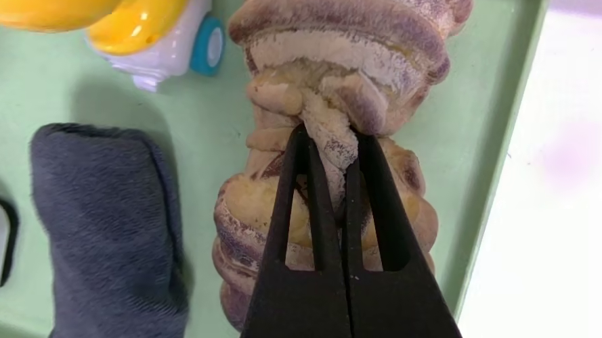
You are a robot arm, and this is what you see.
* **the surface at column 230, row 53 camera distance:** 21.4 centimeters
* **depth reading for the surface at column 502, row 39:** 19.4 centimeters
* **the surface at column 526, row 25 distance to camera:** 18.9 centimeters
* **depth to the surface at column 111, row 283:** 17.8 centimeters
* **which farther the surface at column 464, row 268 vs the surface at column 74, row 259:** The surface at column 464, row 268
* **the surface at column 148, row 16 range from camera:** 15.8 centimeters
